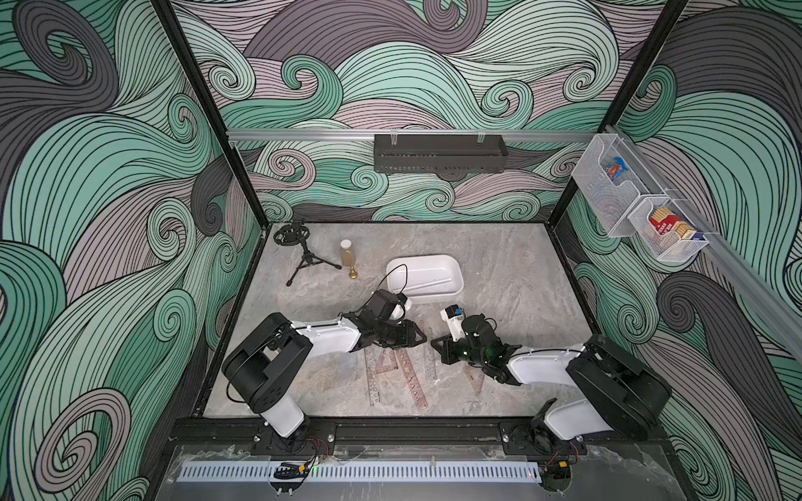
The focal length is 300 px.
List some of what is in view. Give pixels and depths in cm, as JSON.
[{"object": "small black tripod", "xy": [291, 234], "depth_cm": 87.4}, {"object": "blue packet in bin", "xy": [618, 165], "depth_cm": 84.8}, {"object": "red card boxes", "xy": [664, 220], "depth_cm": 67.3}, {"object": "black base rail", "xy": [319, 433], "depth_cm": 75.1}, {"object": "amber bottle white cap", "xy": [348, 249], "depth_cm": 103.6}]
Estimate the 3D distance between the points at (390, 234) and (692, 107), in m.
0.909
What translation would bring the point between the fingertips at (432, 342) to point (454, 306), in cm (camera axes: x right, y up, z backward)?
5.2, 11.8, 6.7
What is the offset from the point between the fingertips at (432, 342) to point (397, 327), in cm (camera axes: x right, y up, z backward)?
-10.2, 6.9, 9.8
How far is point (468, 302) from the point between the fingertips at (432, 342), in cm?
19.9
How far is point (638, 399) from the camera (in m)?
0.438
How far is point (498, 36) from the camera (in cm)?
78.5
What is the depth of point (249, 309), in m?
0.983
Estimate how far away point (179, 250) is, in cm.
79.0
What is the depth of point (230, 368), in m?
0.466
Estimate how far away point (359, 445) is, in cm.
74.2
